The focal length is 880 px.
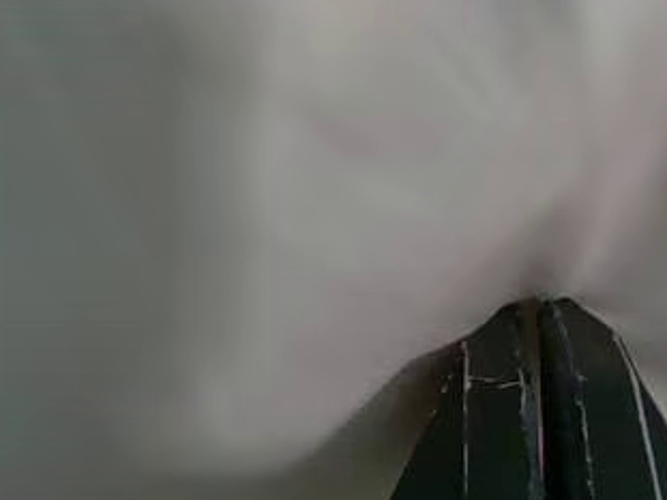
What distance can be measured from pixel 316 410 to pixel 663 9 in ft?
0.168

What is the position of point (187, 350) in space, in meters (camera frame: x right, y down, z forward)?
(-0.013, 0.009, 0.084)

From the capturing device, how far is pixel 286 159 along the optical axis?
0.076 metres

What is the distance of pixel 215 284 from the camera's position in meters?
0.081

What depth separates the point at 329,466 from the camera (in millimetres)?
94

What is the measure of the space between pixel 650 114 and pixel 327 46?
0.102 feet

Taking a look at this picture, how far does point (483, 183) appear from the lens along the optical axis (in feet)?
0.269

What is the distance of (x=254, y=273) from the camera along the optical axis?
8.1 cm

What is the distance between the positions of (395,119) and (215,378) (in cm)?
3.0

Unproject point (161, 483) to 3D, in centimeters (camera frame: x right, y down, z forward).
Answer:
(-1.7, 2.4, 9.2)

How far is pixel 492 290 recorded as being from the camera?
0.092 metres

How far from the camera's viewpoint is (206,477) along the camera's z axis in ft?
0.300

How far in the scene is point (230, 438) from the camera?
8.9 cm

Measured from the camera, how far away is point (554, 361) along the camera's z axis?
8.0cm

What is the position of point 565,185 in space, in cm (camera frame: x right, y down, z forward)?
(2.3, -0.6, 8.3)
